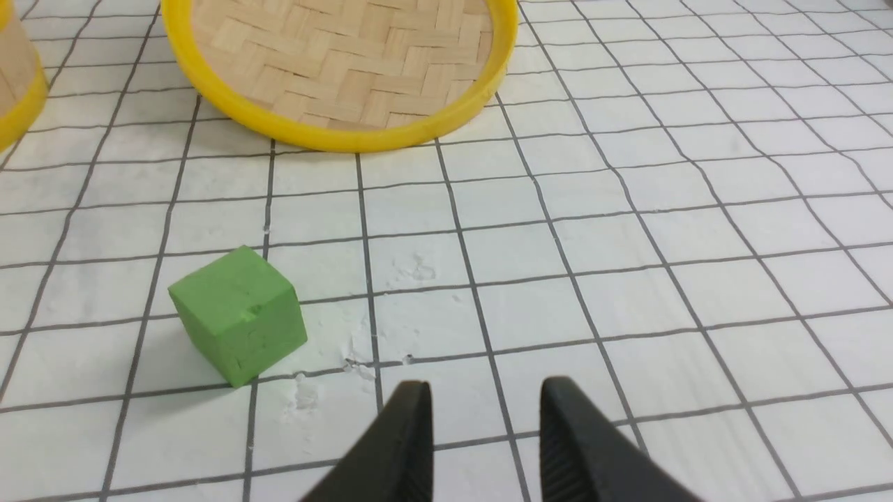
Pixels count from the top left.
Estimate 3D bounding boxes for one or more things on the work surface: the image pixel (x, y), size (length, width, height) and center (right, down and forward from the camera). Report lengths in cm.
1. green cube: [243, 314]; [3.6, 3.4, 3.5]; [-8.1, 2.8, 25.1] cm

